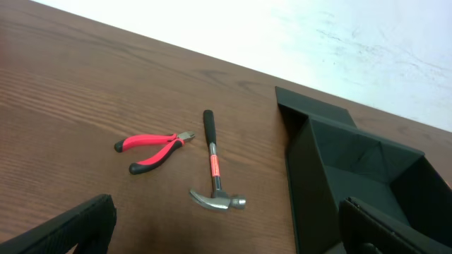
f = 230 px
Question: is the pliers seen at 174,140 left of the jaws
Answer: yes

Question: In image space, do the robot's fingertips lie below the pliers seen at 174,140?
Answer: Yes.

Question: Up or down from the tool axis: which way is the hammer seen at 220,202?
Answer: In the gripper frame, pointing straight at the hammer seen at 220,202 requires the gripper to move down.

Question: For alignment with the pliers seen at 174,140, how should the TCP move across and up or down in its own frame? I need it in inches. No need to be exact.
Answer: The sideways and vertical offset from the gripper's axis to the pliers seen at 174,140 is 3 inches to the left and 3 inches down.

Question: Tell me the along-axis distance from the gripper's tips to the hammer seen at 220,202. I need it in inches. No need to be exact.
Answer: Ignoring sideways offset, the hammer seen at 220,202 is ahead of the fingertips along the gripper's pointing direction by 5 inches.

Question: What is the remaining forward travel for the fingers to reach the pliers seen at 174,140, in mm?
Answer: The forward distance from the fingertips along the gripper's axis to the pliers seen at 174,140 is 206 millimetres.

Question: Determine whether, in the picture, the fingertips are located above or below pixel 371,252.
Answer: In the picture, the fingertips are above pixel 371,252.

